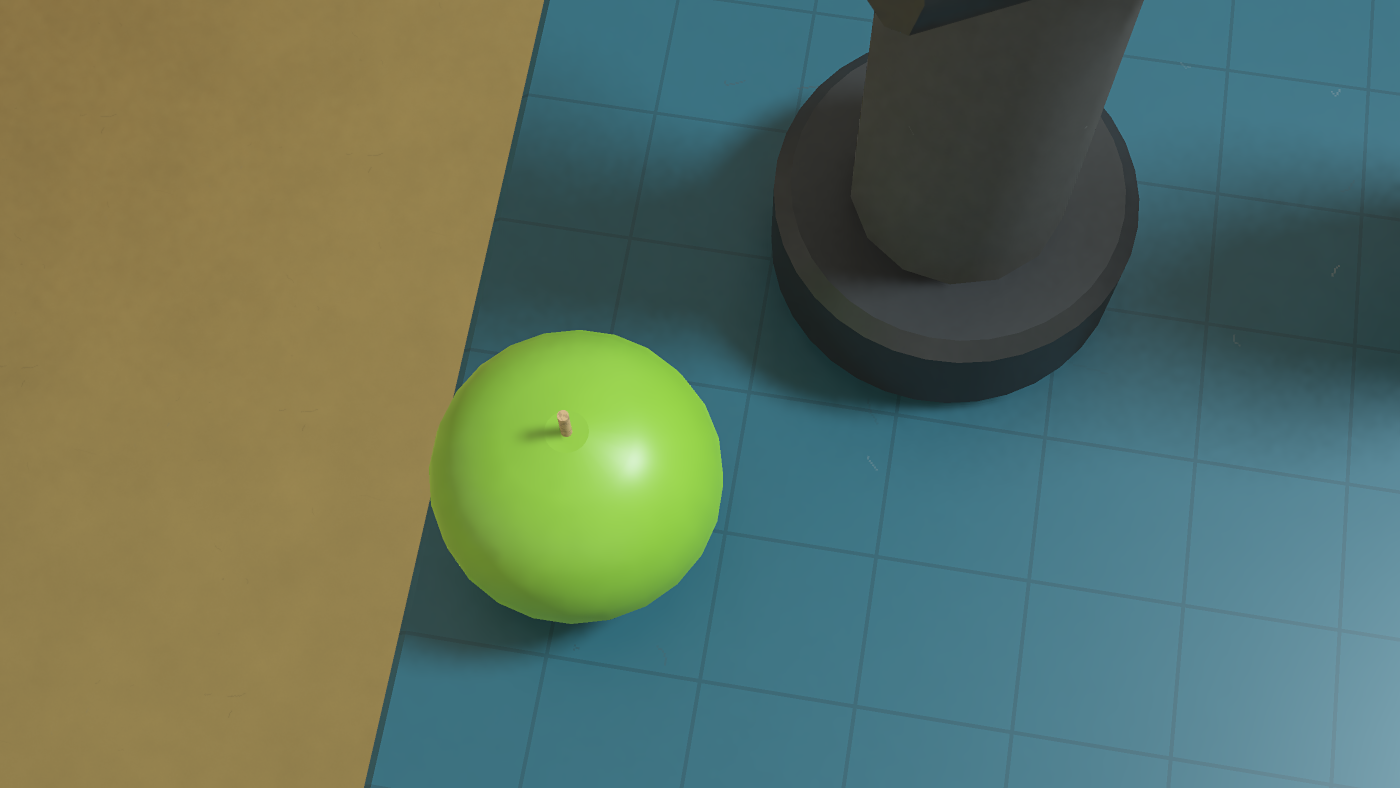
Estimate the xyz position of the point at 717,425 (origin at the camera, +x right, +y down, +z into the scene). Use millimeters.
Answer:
(4, 8, 480)

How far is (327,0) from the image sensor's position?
1380 mm

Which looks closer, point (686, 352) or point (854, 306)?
point (854, 306)

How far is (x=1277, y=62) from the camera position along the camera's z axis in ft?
1.688

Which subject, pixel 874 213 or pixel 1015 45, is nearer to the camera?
pixel 1015 45

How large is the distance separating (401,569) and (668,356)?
77.5 cm

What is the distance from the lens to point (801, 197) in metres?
0.463

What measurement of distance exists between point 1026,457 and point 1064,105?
12.1 centimetres

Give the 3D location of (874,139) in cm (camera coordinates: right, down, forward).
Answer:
(3.8, -5.6, 42.1)

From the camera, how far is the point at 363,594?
1224 mm

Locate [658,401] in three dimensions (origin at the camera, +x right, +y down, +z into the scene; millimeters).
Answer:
(-9, 2, 422)

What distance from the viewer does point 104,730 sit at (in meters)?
1.195

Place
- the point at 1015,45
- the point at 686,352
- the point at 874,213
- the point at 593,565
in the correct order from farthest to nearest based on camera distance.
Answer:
the point at 686,352 > the point at 874,213 > the point at 593,565 > the point at 1015,45

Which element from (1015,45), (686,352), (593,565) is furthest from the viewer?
(686,352)

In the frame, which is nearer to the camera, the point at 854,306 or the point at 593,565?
the point at 593,565

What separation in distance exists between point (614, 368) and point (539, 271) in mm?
80

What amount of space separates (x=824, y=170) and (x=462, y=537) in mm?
127

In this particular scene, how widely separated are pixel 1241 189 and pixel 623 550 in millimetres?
200

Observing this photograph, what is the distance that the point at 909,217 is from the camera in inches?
16.99

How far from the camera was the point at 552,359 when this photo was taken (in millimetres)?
424

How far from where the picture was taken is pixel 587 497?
41.1 cm

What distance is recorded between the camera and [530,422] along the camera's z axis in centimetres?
41.5

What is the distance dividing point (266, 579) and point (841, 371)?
81.7 cm
